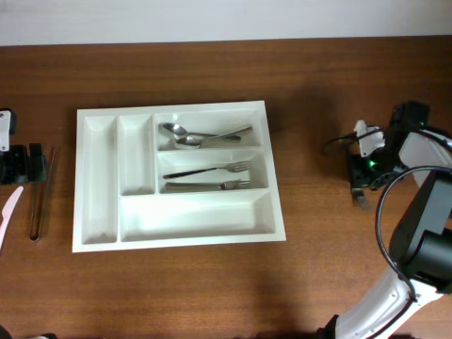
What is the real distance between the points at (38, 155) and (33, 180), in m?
0.043
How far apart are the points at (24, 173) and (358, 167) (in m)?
0.639
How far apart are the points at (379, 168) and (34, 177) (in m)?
0.638
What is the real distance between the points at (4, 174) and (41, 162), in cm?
6.8
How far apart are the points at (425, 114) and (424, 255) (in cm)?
36.1
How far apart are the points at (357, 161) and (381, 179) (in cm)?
5.9
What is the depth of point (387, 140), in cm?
73.2
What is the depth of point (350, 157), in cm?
87.3
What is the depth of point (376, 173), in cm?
83.1
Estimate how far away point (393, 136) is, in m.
0.714
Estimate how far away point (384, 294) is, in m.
0.580
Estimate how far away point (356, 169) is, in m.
0.867
